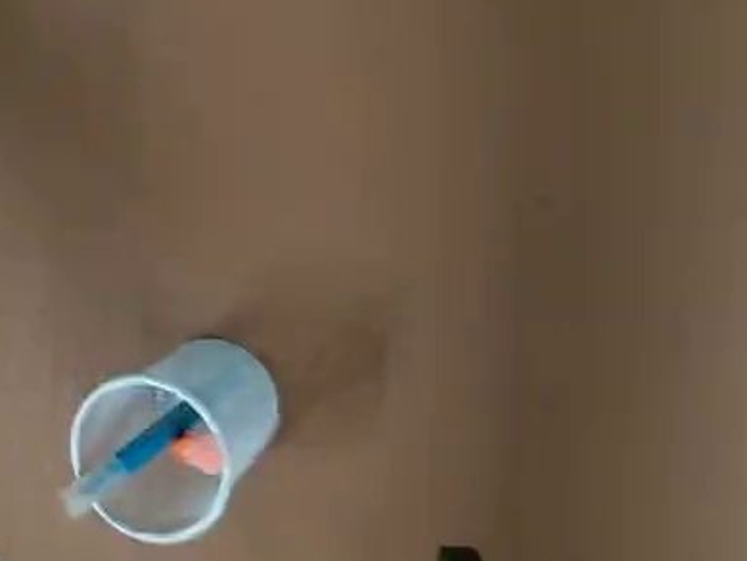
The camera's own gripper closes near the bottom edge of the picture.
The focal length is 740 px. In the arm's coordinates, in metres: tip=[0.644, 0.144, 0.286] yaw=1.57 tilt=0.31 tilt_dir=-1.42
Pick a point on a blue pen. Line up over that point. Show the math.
Blue pen: at (135, 452)
Going straight down, the gripper lands at: (402, 311)
Gap right in the picture ≈ -0.128 m
Gap up in the picture ≈ -0.066 m
Picture right, in the arm's axes = (cos(yaw), sin(yaw)) = (cos(1.57), sin(1.57)) = (0.001, 1.000)
Picture up, in the arm's axes = (-sin(yaw), cos(yaw)) = (-1.000, 0.001)
Move = gap right × picture right + gap up × picture up = -0.128 × (0.001, 1.000) + (-0.066) × (-1.000, 0.001) = (0.066, -0.128) m
Goal = tip + move = (0.644, 0.144) + (0.066, -0.128) = (0.710, 0.016) m
Distance to move = √(0.066² + (-0.128)²) = 0.144 m
Lined up already (within 0.02 m)? 0.144 ≥ 0.02, so no
